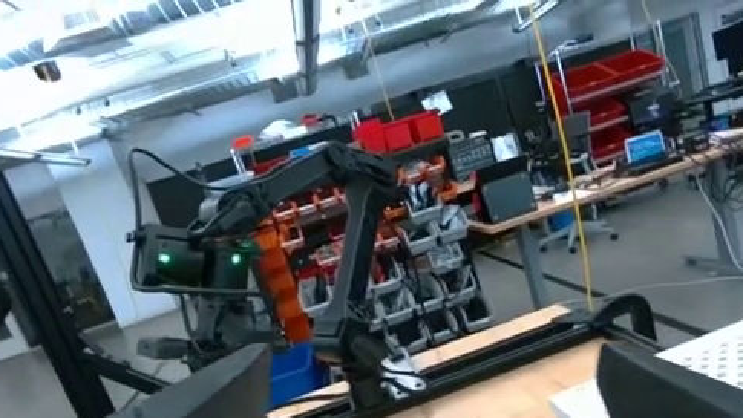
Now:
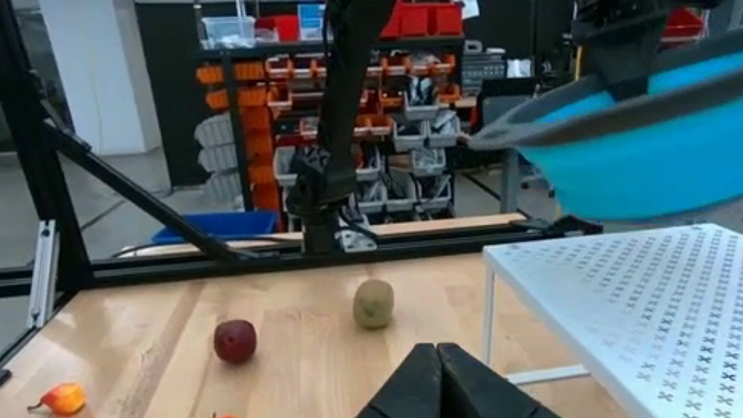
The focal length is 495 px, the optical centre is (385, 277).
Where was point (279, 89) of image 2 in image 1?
[289, 228]
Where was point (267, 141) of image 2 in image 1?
[288, 277]
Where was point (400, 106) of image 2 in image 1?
[405, 214]
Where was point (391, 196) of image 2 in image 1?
[418, 300]
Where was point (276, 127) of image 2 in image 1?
[293, 263]
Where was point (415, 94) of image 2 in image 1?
[416, 199]
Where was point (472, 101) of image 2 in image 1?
[471, 186]
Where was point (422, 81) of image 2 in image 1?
[419, 187]
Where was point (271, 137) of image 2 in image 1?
[291, 272]
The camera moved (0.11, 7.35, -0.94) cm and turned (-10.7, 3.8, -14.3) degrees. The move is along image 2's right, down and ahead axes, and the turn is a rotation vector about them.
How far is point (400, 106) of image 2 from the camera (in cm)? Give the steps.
Same point in image 1: (405, 214)
Lens distortion: small
Without the rotation = (405, 214) rotated by (10.7, -3.8, 14.3) degrees = (400, 121)
Disparity in y = 121 − 106 = 15 px
Pixels from centre = 121 − 277 = -156 px
Depth = (focal length × move down − pixels from centre × move ahead) ÷ disparity = (495 × 7.35 − (-156) × (-0.94)) ÷ 15 = (3638.25 − 146.64) ÷ 15 = 3491.61 ÷ 15 = 232.8 cm
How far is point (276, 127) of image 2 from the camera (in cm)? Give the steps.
Same point in image 1: (293, 263)
Lens distortion: small
Without the rotation = (293, 263) rotated by (10.7, -3.8, 14.3) degrees = (274, 141)
Disparity in y = 141 − 127 = 14 px
Pixels from centre = 141 − 277 = -136 px
Depth = (focal length × move down − pixels from centre × move ahead) ÷ disparity = (495 × 7.35 − (-136) × (-0.94)) ÷ 14 = (3638.25 − 127.84) ÷ 14 = 3510.41 ÷ 14 = 250.7 cm
